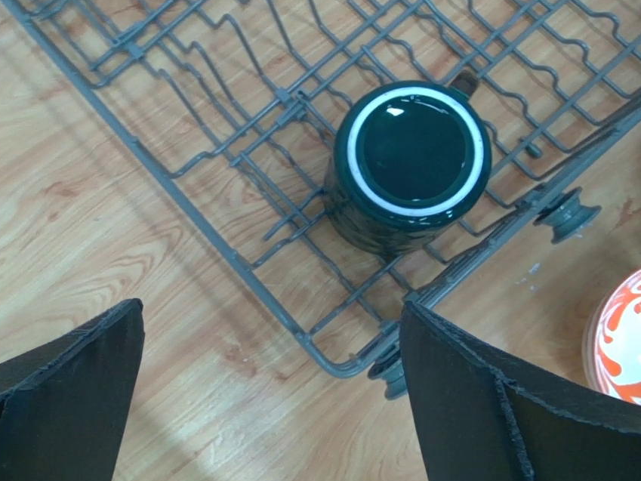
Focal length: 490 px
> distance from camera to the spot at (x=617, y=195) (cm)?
35.6 cm.
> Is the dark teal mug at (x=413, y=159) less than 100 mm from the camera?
No.
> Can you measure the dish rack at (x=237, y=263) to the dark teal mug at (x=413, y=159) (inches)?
5.3 in.
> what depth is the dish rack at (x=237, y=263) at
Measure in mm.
325 mm.
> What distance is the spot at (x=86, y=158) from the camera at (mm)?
353 mm.
